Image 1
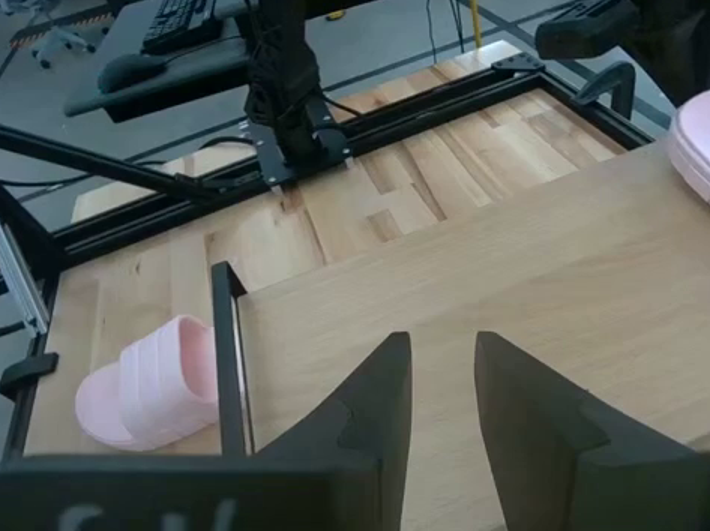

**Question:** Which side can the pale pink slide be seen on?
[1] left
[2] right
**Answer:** 1

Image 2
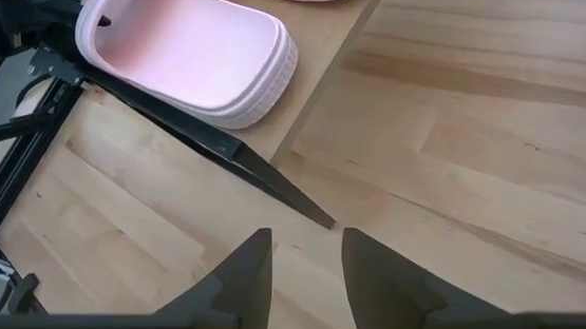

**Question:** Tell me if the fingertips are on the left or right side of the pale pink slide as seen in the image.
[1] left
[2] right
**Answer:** 2

